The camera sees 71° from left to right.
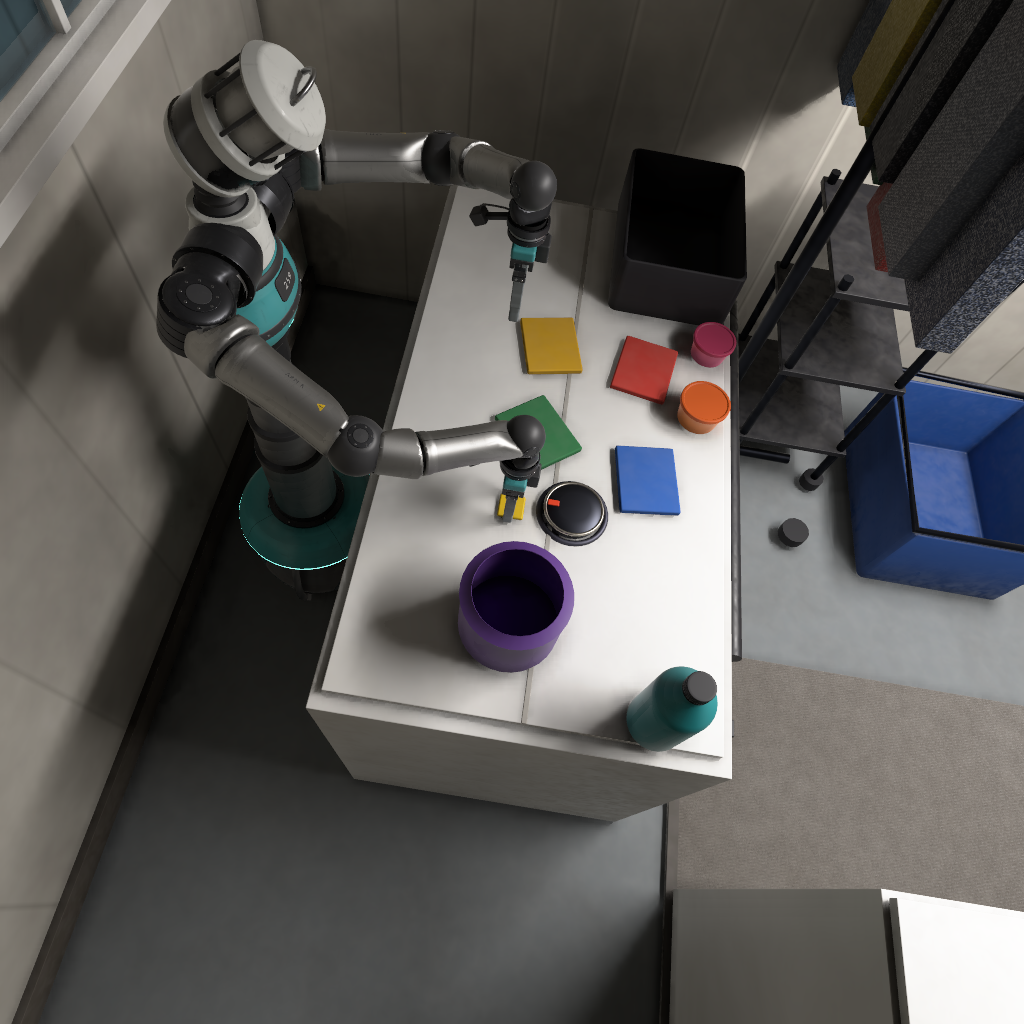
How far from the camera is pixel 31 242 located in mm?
1200

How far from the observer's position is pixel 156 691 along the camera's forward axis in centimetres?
194.7

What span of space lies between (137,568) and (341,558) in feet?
1.60

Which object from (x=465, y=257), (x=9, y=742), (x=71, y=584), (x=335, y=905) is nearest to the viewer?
(x=9, y=742)

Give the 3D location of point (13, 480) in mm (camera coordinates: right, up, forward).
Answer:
(-876, 55, 1258)

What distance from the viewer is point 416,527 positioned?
1337mm

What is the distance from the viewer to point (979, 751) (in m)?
2.13

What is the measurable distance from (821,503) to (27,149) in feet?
7.76

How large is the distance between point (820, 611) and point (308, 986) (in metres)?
1.79

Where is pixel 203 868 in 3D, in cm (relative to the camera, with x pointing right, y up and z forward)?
(-77.7, -89.8, 180.4)

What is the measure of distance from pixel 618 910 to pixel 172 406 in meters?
1.72

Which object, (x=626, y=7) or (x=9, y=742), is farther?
(x=626, y=7)

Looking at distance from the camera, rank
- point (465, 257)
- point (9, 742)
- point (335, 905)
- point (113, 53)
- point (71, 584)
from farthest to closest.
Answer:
point (335, 905) > point (465, 257) > point (71, 584) > point (9, 742) > point (113, 53)

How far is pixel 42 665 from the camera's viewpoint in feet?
4.72

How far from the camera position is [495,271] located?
1662 millimetres

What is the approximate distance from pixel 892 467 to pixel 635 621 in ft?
4.69

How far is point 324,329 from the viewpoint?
2641 millimetres

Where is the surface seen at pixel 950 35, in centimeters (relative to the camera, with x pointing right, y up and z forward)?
(76.8, 83.5, 125.5)

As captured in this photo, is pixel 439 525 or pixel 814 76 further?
pixel 814 76

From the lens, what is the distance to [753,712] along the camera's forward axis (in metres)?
2.11

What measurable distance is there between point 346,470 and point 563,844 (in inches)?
53.00

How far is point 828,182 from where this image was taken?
1.95 meters

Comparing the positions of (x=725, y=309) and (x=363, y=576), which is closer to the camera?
(x=363, y=576)
